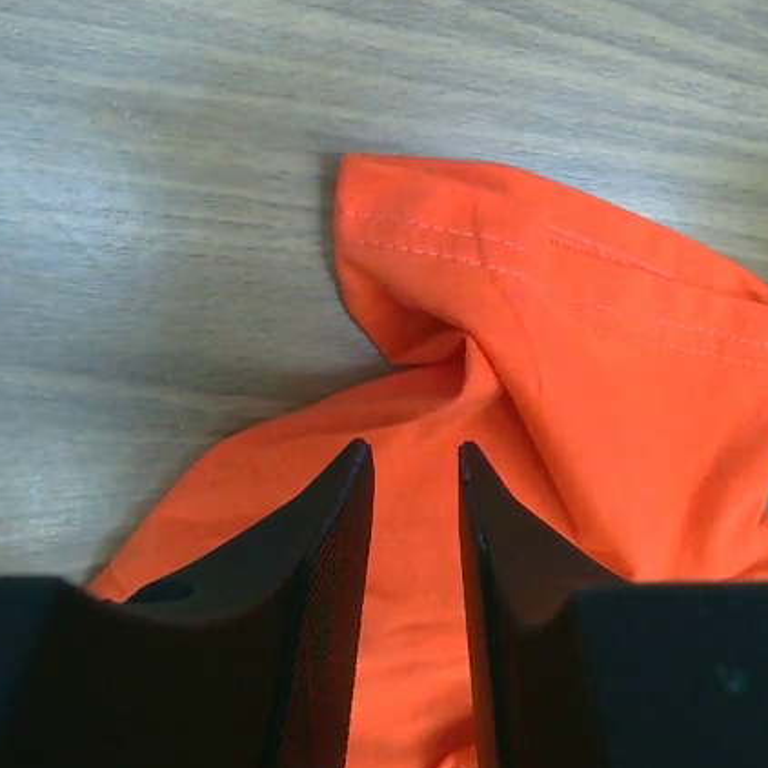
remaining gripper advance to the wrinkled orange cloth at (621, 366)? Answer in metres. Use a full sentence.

Counting only the direction the gripper points, the wrinkled orange cloth at (621, 366) is ahead of the jaw tips by 0.045 m.

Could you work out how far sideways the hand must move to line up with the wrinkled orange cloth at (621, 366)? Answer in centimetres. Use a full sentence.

The left-right offset of the wrinkled orange cloth at (621, 366) with respect to the end effector is 5.6 cm right.

